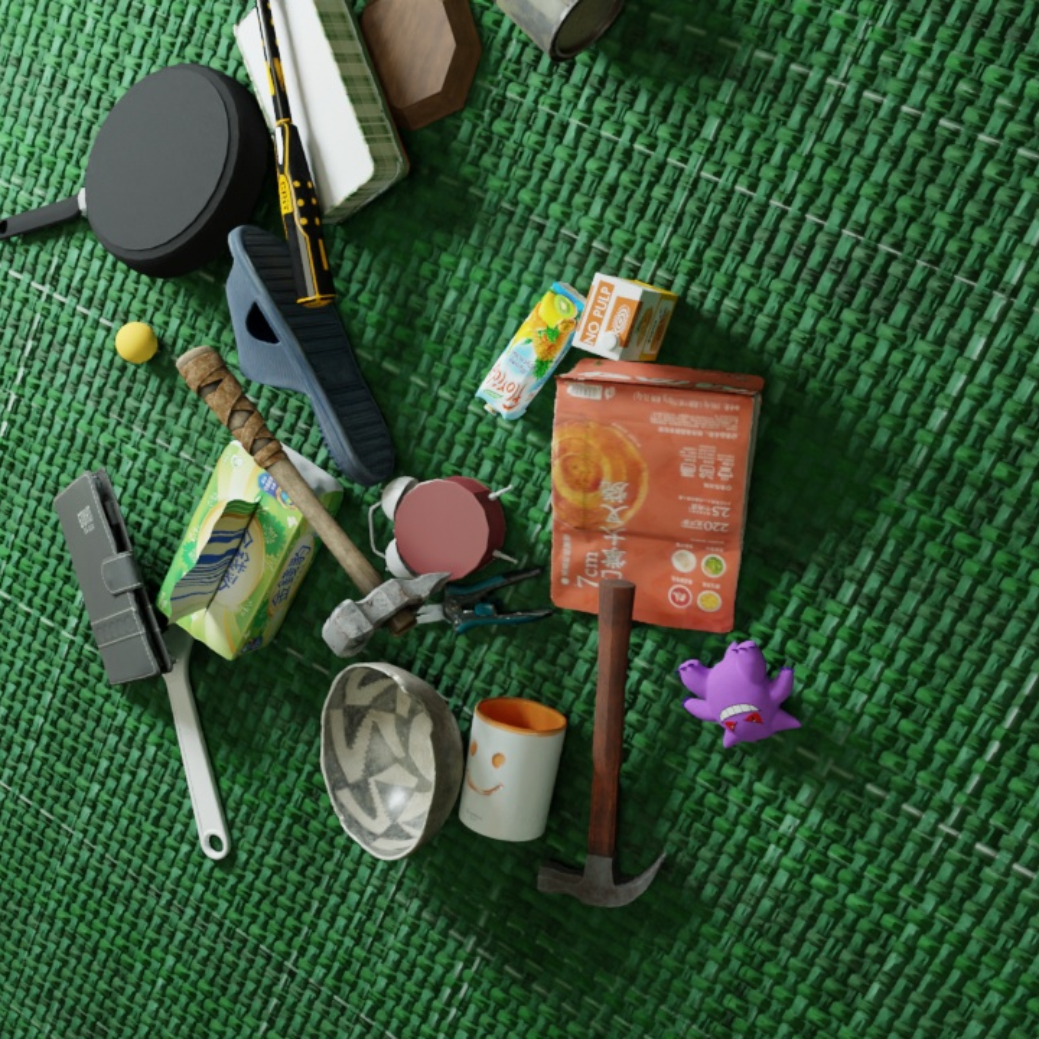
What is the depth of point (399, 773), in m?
1.175
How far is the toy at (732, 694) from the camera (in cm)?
110.6
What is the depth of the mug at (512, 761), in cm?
118.3
